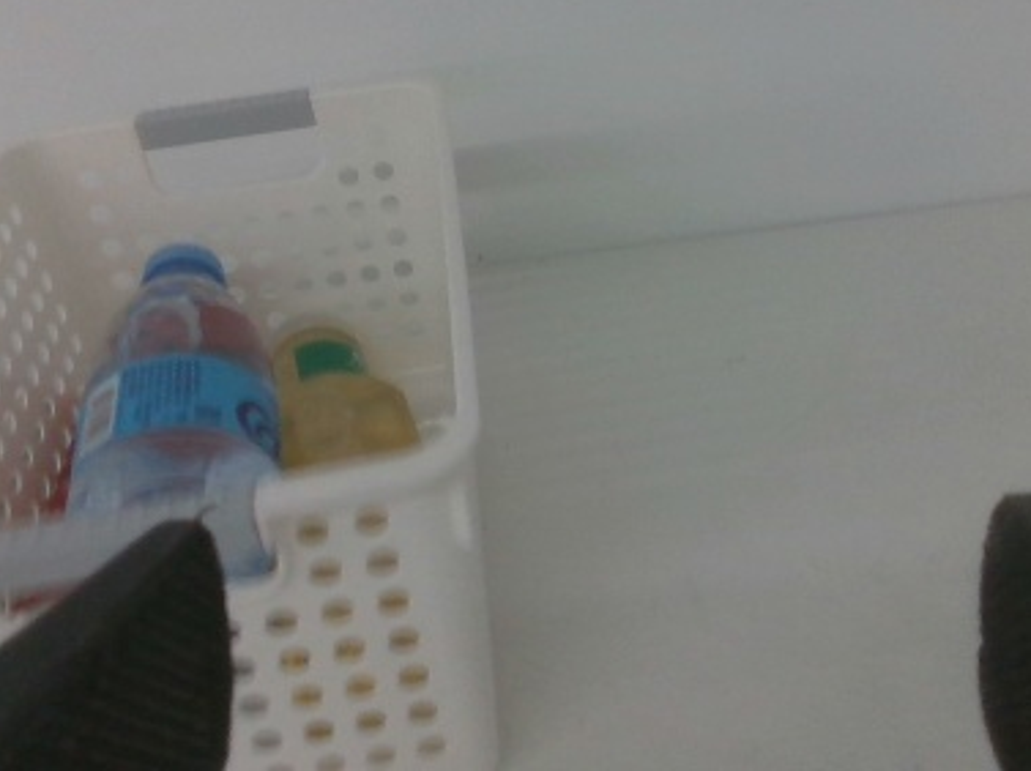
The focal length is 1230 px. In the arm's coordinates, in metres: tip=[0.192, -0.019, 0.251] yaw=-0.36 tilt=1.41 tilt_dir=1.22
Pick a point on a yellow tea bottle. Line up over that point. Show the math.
Yellow tea bottle: at (343, 403)
Spot straight below the gripper: below the image
Error right in the image ≈ -0.104 m
Error up in the image ≈ 0.296 m
Image right, in the arm's axes = (cos(yaw), sin(yaw)) = (cos(-0.36), sin(-0.36)) = (0.936, -0.352)
Image up, in the arm's axes = (-sin(yaw), cos(yaw)) = (0.352, 0.936)
Move = error right * image right + error up * image up = -0.104 * (0.936, -0.352) + 0.296 * (0.352, 0.936) = (0.007, 0.314) m
New position = tip + move = (0.192, -0.019) + (0.007, 0.314) = (0.199, 0.295) m
Distance to move = sqrt(0.007^2 + 0.314^2) = 0.314 m
Lined up to begin with (within 0.02 m)? 0.314 >= 0.02, so no
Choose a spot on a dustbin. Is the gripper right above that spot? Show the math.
Dustbin: at (376, 222)
Spot straight below the gripper: below the image
Error right in the image ≈ -0.096 m
Error up in the image ≈ 0.384 m
Image right, in the arm's axes = (cos(yaw), sin(yaw)) = (cos(-0.36), sin(-0.36)) = (0.936, -0.352)
Image up, in the arm's axes = (-sin(yaw), cos(yaw)) = (0.352, 0.936)
Move = error right * image right + error up * image up = -0.096 * (0.936, -0.352) + 0.384 * (0.352, 0.936) = (0.045, 0.393) m
New position = tip + move = (0.192, -0.019) + (0.045, 0.393) = (0.237, 0.374) m
Distance to move = sqrt(0.045^2 + 0.393^2) = 0.396 m
Lined up (within 0.02 m)? 0.396 >= 0.02, so no
